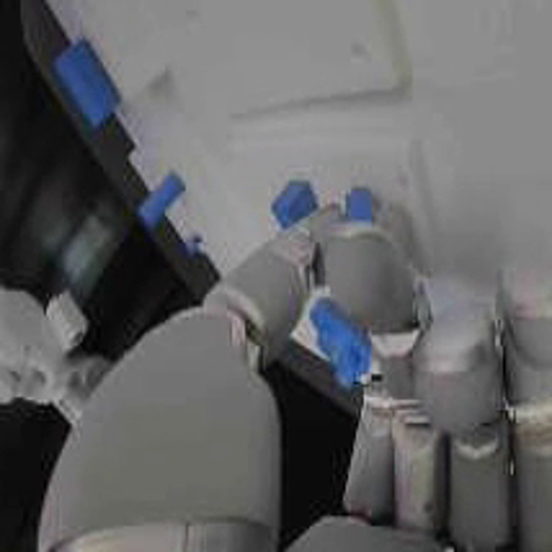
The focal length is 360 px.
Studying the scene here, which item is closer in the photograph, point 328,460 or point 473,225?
point 473,225

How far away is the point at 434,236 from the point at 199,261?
1.416 ft

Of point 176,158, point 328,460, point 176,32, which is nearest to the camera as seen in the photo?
point 176,32

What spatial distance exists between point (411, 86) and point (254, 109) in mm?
81

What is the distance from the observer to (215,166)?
237 mm

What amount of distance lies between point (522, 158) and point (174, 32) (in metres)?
0.171

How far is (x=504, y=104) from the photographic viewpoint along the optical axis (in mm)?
82

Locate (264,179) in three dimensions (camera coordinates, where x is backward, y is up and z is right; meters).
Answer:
(-0.190, 0.042, -0.007)

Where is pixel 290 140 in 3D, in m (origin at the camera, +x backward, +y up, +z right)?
(-0.155, 0.049, 0.005)

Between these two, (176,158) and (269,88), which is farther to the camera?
(176,158)

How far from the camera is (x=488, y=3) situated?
6.9 centimetres

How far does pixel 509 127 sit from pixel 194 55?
153 mm

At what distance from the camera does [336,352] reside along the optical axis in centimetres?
23.8

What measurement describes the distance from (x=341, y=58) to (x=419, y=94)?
0.087 ft

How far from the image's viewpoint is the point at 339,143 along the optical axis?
0.431 ft

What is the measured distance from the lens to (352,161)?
0.131 metres

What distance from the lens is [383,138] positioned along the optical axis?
0.117 meters

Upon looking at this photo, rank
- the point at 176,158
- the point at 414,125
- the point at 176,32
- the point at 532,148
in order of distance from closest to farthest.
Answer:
the point at 532,148
the point at 414,125
the point at 176,32
the point at 176,158

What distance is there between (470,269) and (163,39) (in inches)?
7.33

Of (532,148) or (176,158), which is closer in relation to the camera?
(532,148)

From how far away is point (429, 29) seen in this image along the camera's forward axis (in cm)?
8.6

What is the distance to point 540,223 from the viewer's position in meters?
0.093

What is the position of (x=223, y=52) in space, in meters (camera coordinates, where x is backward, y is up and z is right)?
(-0.146, 0.079, -0.025)
